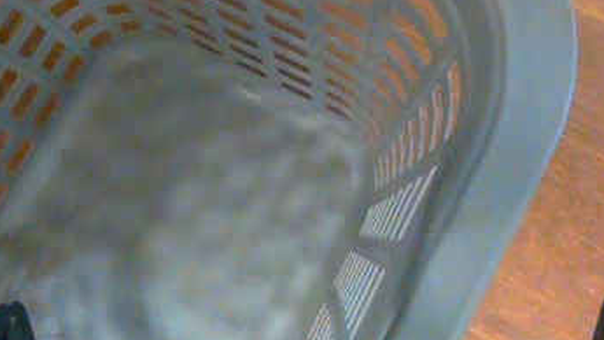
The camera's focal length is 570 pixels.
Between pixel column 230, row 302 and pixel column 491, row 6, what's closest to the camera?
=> pixel column 491, row 6
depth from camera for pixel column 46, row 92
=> around 39.9 centimetres
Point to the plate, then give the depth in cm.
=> I can't answer that: there isn't a plate in the photo.
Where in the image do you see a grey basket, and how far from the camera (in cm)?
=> column 510, row 21, 14.0 centimetres
